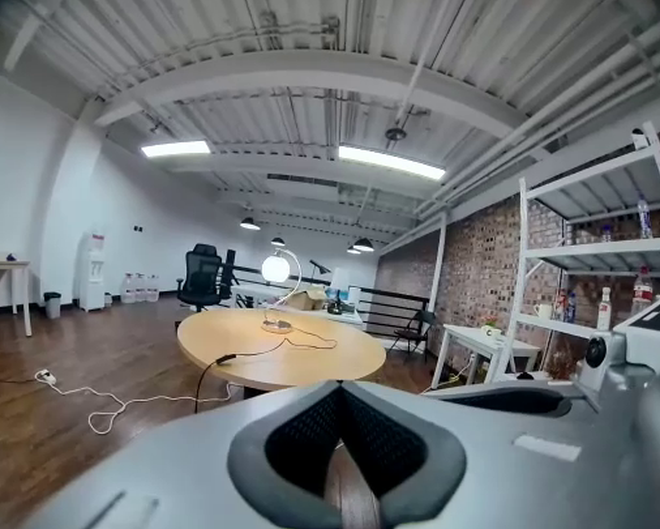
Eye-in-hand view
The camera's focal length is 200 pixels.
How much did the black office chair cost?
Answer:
Can't tell from the photo.
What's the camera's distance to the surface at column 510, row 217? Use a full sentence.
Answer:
The distance from the camera to the surface at column 510, row 217 comes out to 1.80 metres.
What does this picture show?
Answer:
It shows an industrial-style office or workshop space with a round wooden table and lit lamp, seen from behind a grey and black gripper.
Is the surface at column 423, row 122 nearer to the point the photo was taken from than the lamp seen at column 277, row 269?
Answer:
no
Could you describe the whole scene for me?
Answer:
This is a wide, fisheye-like view of a room with a dark wood floor, white walls, a brick wall on the right and exposed pipes and beams on the ceiling. A round wooden table with a glowing globe lamp stands in the middle, with a black office chair behind it and cables trailing across the floor. Metal shelves holding bottles stand on the right, and part of the gripper fills the foreground.
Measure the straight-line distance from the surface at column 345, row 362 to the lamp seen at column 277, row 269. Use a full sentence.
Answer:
The surface at column 345, row 362 and the lamp seen at column 277, row 269 sit about 0.52 metres from each other.
